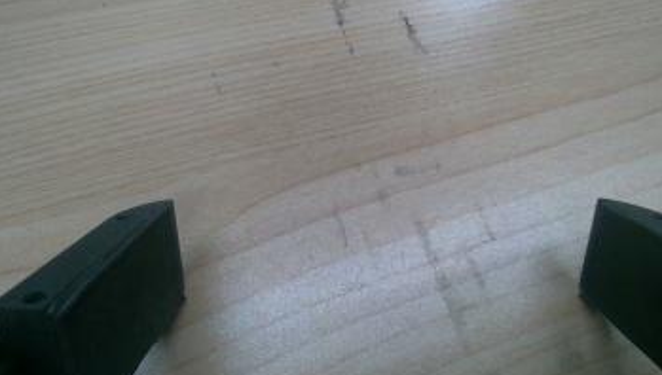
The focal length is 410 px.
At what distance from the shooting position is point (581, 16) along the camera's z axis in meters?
0.135

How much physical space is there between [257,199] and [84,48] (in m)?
0.081

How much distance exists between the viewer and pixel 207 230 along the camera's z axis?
0.105m

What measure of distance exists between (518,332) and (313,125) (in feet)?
0.244

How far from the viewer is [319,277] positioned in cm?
9.9

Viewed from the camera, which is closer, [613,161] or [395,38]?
[613,161]

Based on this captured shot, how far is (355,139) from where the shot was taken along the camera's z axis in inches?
4.56

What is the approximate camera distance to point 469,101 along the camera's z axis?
0.121 m

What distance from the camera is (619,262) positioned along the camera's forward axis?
0.074 metres

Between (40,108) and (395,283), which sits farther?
(40,108)

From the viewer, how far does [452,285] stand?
3.83 inches

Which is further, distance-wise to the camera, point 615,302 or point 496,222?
point 496,222

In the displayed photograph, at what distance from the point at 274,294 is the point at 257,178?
0.103ft

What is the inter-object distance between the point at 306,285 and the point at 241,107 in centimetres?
5.6

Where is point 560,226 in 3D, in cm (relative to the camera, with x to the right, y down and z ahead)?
(5.8, 1.0, 10.3)

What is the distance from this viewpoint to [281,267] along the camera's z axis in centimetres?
10.0

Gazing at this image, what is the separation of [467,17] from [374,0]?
0.104 ft

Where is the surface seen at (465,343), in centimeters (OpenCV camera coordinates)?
(3.0, 3.5, 9.1)

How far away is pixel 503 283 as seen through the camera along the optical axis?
0.097 metres

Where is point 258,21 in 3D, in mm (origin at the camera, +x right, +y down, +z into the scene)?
(-24, -55, 137)

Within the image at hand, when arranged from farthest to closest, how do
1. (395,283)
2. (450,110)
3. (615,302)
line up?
(450,110)
(395,283)
(615,302)

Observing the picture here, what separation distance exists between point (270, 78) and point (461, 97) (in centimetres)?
5.8

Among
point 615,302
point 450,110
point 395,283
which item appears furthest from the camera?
point 450,110
